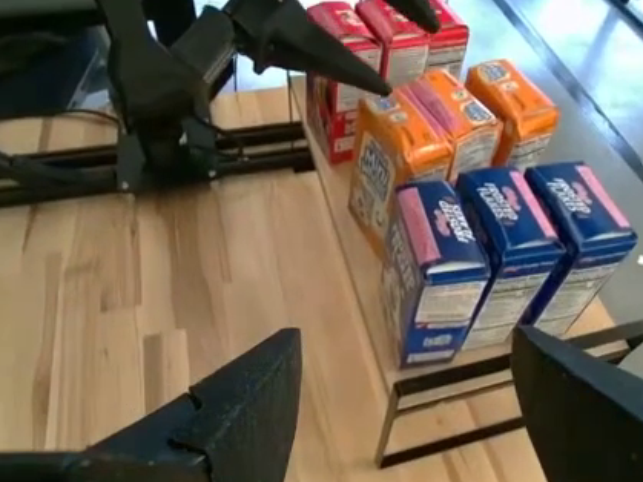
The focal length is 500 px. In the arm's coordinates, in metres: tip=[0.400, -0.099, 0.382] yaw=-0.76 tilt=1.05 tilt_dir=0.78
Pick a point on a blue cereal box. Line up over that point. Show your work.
Blue cereal box: pixel (436, 267)
Going straight down, the gripper lands: below the picture
Error right in the picture ≈ 0.035 m
Error up in the picture ≈ 0.114 m
Picture right, in the arm's axes = (cos(yaw), sin(yaw)) = (cos(-0.76), sin(-0.76)) = (0.725, -0.689)
Picture up, in the arm's axes = (-sin(yaw), cos(yaw)) = (0.689, 0.725)
Move = error right × picture right + error up × picture up = 0.035 × (0.725, -0.689) + 0.114 × (0.689, 0.725) = (0.104, 0.059) m
Goal = tip + move = (0.400, -0.099) + (0.104, 0.059) = (0.504, -0.040) m
Distance to move = √(0.104² + 0.059²) = 0.120 m
Lined up before moving (within 0.02 m)? 0.120 ≥ 0.02, so no
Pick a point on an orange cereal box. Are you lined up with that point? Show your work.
Orange cereal box: pixel (456, 112)
Going straight down, the gripper lands: below the picture
Error right in the picture ≈ 0.059 m
Error up in the picture ≈ 0.252 m
Picture right, in the arm's axes = (cos(yaw), sin(yaw)) = (cos(-0.76), sin(-0.76)) = (0.725, -0.689)
Picture up, in the arm's axes = (-sin(yaw), cos(yaw)) = (0.689, 0.725)
Move = error right × picture right + error up × picture up = 0.059 × (0.725, -0.689) + 0.252 × (0.689, 0.725) = (0.216, 0.142) m
Goal = tip + move = (0.400, -0.099) + (0.216, 0.142) = (0.616, 0.043) m
Distance to move = √(0.216² + 0.142²) = 0.258 m
Lined up (within 0.02 m)? 0.258 ≥ 0.02, so no
